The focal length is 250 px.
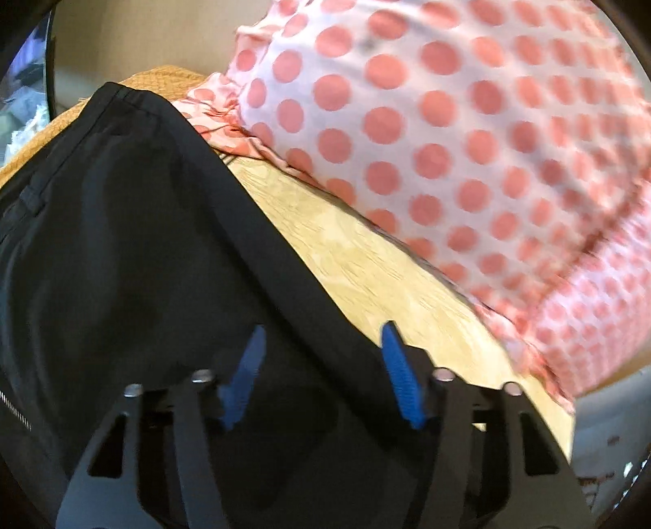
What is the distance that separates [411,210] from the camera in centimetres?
19.6

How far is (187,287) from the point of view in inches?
4.71

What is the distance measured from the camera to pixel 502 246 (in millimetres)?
190

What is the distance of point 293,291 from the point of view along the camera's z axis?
5.39 inches

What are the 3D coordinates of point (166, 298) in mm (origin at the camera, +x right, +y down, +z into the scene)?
(-82, 17, 111)

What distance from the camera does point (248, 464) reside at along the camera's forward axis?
85 mm

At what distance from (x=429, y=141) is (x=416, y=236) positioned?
3.33 inches

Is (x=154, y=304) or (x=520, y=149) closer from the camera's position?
(x=154, y=304)

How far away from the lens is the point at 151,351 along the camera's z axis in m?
0.095

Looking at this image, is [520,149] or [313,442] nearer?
[313,442]

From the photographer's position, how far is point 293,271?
0.139 m

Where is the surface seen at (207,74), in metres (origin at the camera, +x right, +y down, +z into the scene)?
(-0.167, -0.274, 0.251)

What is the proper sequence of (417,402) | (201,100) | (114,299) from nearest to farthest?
(417,402)
(114,299)
(201,100)

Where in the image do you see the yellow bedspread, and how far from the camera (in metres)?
(366, 261), 0.202 metres

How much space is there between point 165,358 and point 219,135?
194mm

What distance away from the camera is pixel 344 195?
0.209 meters

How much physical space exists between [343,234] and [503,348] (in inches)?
9.64

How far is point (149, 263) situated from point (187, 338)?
0.156 feet
